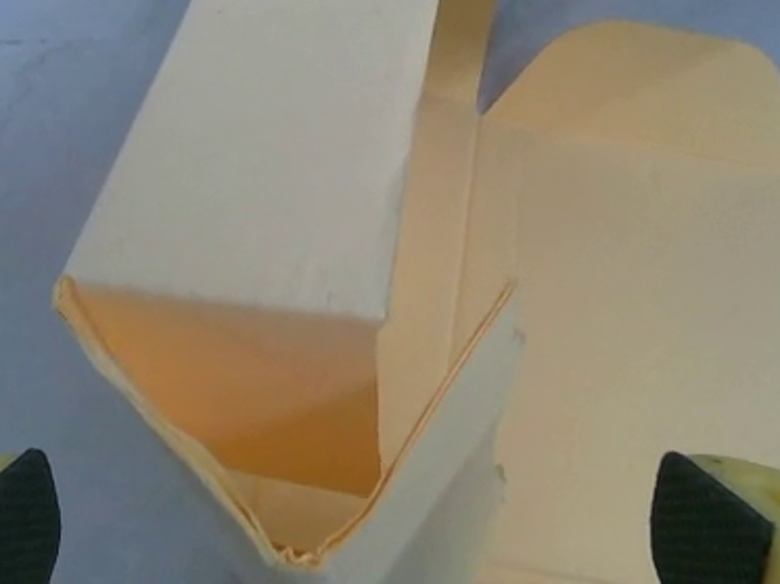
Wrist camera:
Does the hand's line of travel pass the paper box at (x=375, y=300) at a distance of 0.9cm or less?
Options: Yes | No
No
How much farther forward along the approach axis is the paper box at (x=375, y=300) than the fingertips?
1.0cm
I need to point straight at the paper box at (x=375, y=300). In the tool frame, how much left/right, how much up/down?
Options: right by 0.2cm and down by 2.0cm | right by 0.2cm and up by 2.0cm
right by 0.2cm and up by 2.0cm
